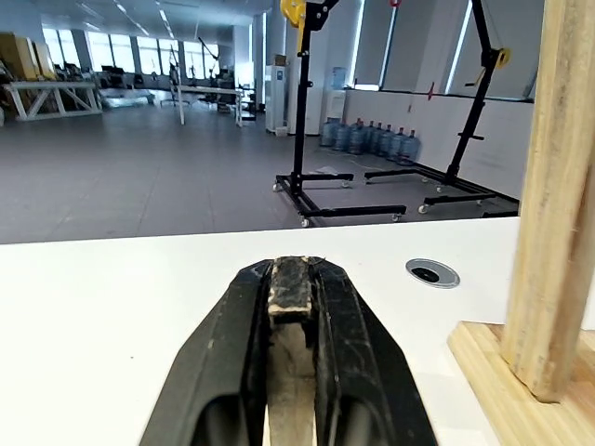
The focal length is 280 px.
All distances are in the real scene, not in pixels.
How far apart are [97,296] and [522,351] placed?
12.98 inches

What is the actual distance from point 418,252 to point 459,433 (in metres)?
0.23

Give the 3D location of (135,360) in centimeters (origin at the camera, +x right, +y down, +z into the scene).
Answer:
(-11.6, 8.4, 20.2)

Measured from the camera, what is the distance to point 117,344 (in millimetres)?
212

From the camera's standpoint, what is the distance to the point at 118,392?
0.595 ft

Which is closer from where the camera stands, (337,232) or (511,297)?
(511,297)

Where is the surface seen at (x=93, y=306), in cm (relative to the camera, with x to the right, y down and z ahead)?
(-17.6, 5.5, 24.4)

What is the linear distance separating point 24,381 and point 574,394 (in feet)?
1.16

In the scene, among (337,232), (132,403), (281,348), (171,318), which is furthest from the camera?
(337,232)

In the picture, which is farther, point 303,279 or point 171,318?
point 171,318

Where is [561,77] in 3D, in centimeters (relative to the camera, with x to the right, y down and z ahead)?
(12.7, -8.0, 13.3)

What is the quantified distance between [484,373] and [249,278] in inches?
7.72

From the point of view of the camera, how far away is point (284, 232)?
0.38 m

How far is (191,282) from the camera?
280mm

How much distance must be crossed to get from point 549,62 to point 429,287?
0.705 feet

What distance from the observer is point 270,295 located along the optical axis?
2.87 inches

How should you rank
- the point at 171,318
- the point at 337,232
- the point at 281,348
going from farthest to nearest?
the point at 337,232, the point at 171,318, the point at 281,348

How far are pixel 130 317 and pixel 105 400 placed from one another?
0.237ft

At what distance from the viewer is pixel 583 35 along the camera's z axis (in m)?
0.12

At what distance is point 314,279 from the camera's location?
7.9 centimetres

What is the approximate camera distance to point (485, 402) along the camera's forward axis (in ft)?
0.60

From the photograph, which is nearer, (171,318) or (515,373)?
(515,373)

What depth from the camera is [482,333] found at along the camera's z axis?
0.697 feet
